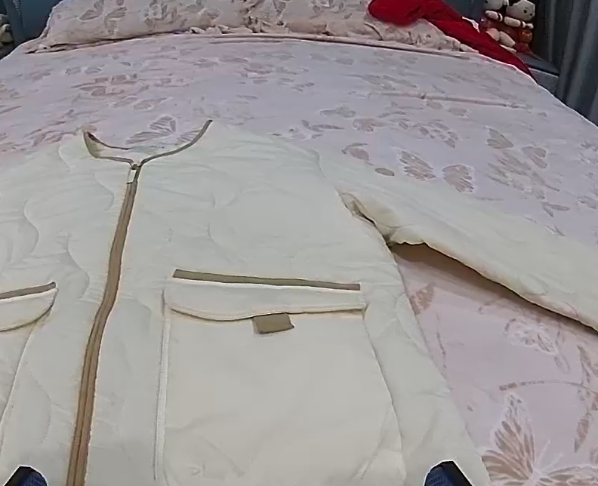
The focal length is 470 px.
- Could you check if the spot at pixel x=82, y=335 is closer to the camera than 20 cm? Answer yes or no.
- No.
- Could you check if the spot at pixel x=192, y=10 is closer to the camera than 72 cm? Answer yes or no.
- No.
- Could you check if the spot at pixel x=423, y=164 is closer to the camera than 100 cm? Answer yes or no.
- Yes.
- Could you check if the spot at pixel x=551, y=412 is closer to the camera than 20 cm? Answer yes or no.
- No.
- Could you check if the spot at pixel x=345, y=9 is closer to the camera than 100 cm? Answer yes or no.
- No.
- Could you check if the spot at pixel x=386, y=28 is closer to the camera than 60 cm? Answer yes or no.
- No.
